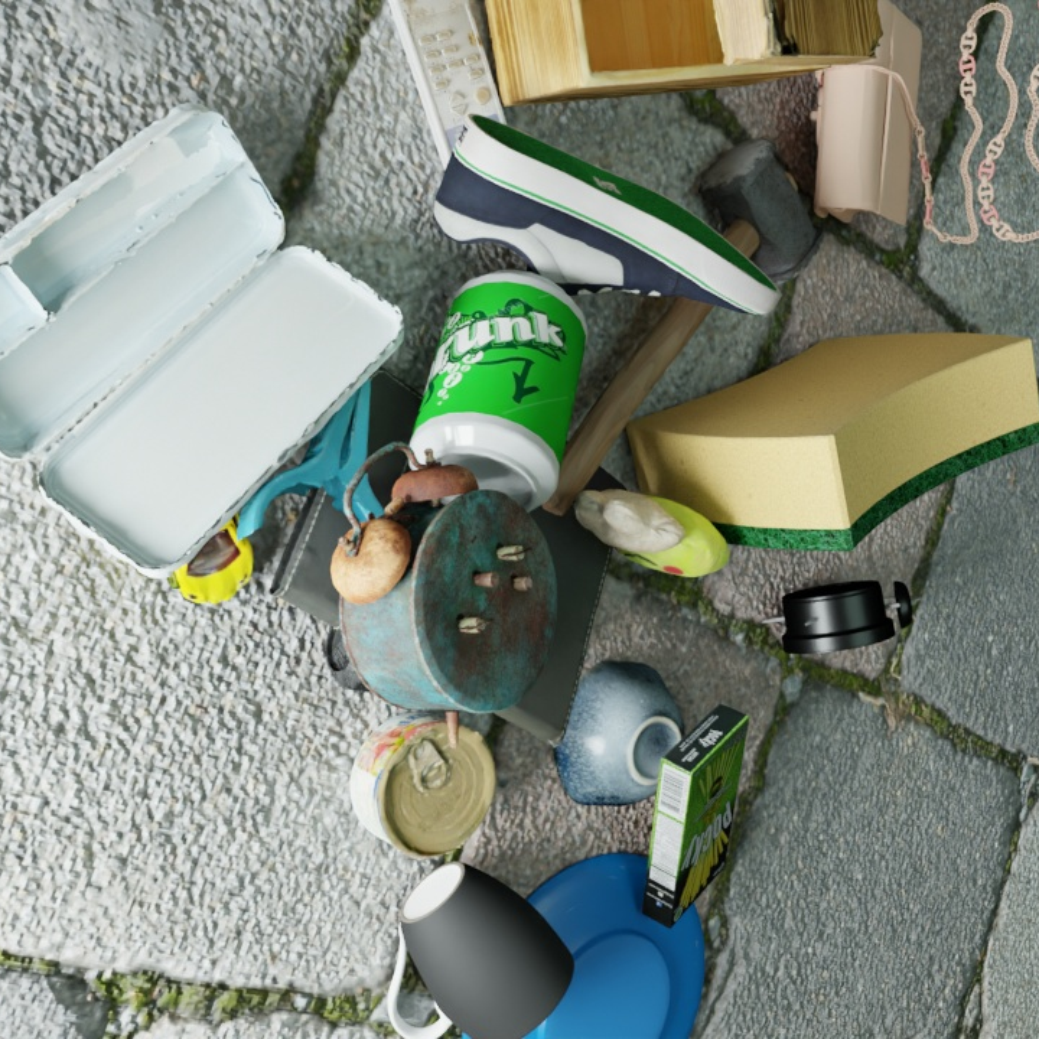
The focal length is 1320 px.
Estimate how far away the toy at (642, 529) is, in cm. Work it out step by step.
Opposite edges: (574, 502), (729, 558)
Actual size ≈ 10.6 cm
Size in the image = sqrt((729 - 574)^2 + (558 - 502)^2) = 165 px
Depth = focal length * actual size / size in the image = 1320 * 10.6 / 165 = 84.8 cm
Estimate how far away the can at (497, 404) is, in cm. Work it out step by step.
Opposite edges: (543, 277), (480, 487)
Actual size ≈ 13.2 cm
Size in the image = sqrt((543 - 480)^2 + (487 - 277)^2) = 219 px
Depth = focal length * actual size / size in the image = 1320 * 13.2 / 219 = 79.6 cm
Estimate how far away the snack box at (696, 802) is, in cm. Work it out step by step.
Opposite edges: (709, 715), (677, 920)
Actual size ≈ 15.1 cm
Size in the image = sqrt((709 - 677)^2 + (920 - 715)^2) = 207 px
Depth = focal length * actual size / size in the image = 1320 * 15.1 / 207 = 96.3 cm
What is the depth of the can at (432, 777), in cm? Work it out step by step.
Opposite edges: (349, 786), (496, 786)
Actual size ≈ 9.3 cm
Size in the image = 496 - 349 = 147 px
Depth = focal length * actual size / size in the image = 1320 * 9.3 / 147 = 83.5 cm
